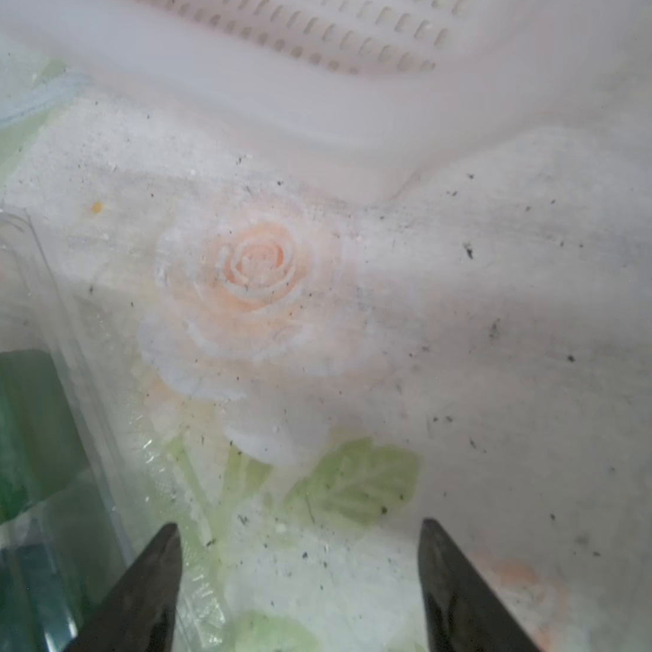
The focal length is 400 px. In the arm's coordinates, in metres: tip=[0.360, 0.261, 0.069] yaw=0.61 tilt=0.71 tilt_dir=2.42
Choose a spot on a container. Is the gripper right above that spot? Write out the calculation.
Container: at (360, 57)
Spot straight below the gripper: (329, 489)
Error right in the picture ≈ 0.017 m
Error up in the picture ≈ 0.175 m
Picture right, in the arm's axes = (cos(yaw), sin(yaw)) = (cos(0.61), sin(0.61)) = (0.820, 0.573)
Picture up, in the arm's axes = (-sin(yaw), cos(yaw)) = (-0.573, 0.820)
Move = error right × picture right + error up × picture up = 0.017 × (0.820, 0.573) + 0.175 × (-0.573, 0.820) = (-0.086, 0.153) m
New position = tip + move = (0.360, 0.261) + (-0.086, 0.153) = (0.274, 0.414) m
Length of the move = √((-0.086)² + 0.153²) = 0.176 m
Lined up (within 0.02 m)? 0.176 ≥ 0.02, so no
